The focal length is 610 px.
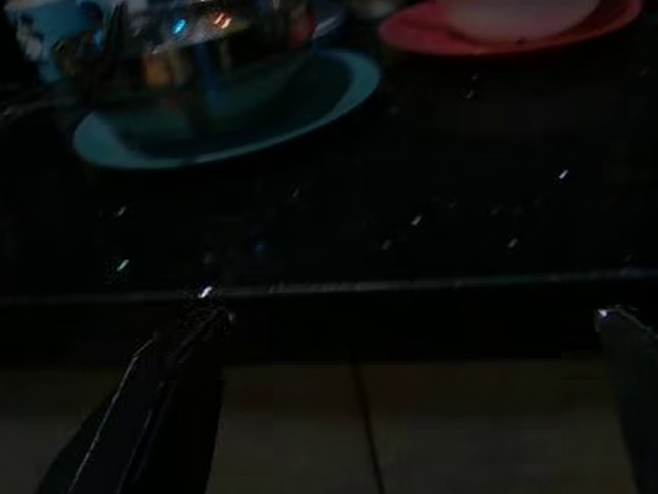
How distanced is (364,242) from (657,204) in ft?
0.44

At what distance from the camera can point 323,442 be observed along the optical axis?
0.36 metres

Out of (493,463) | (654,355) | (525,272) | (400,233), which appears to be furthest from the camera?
(493,463)

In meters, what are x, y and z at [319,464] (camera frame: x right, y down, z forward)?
(-0.005, 0.132, 0.371)

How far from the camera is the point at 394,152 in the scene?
0.36 metres

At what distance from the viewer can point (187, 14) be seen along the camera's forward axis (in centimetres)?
47.6

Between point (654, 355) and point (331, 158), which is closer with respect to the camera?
point (654, 355)

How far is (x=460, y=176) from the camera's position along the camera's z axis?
325mm

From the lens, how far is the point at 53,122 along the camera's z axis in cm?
53.7

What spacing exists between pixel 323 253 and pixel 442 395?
0.10 meters

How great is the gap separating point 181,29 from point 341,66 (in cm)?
12.3

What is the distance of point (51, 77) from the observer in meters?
0.68

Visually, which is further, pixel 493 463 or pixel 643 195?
pixel 493 463

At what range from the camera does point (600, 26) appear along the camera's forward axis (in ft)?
1.55

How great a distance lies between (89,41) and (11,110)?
22.8cm

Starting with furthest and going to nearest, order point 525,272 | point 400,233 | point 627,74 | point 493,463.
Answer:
point 627,74 > point 493,463 > point 400,233 > point 525,272

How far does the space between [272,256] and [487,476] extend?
0.612 ft

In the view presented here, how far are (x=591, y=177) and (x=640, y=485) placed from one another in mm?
238

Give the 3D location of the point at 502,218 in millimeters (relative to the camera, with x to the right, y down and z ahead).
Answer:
(82, -14, 282)

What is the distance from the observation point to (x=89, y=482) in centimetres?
6.8

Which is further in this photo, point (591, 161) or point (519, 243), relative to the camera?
point (591, 161)

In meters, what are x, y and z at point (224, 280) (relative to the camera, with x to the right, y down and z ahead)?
(-0.047, 0.015, 0.281)

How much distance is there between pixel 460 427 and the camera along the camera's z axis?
1.080 feet
